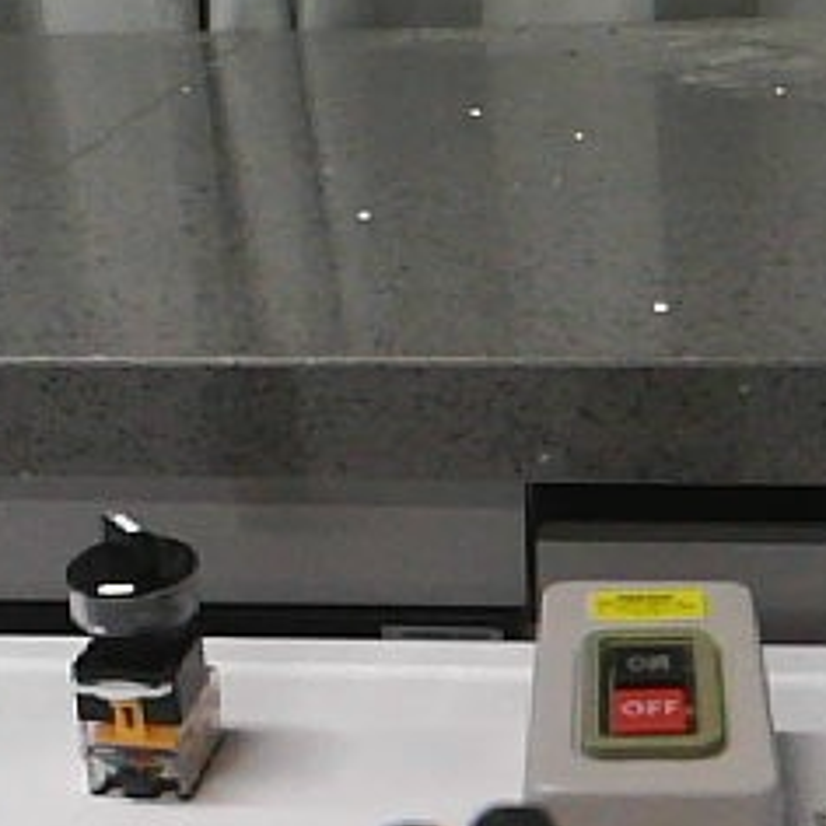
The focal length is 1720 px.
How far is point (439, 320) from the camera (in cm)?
53.2
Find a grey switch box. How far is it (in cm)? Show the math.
Location: (656, 782)
Endpoints: (526, 773), (778, 773)
Size in the image = 778 - 526 = 252 px
True size ≈ 5.6 cm
Depth = focal length * true size / size in the image = 1720 * 5.6 / 252 = 38.2 cm
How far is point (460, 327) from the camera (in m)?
0.524
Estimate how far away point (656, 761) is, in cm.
38.7
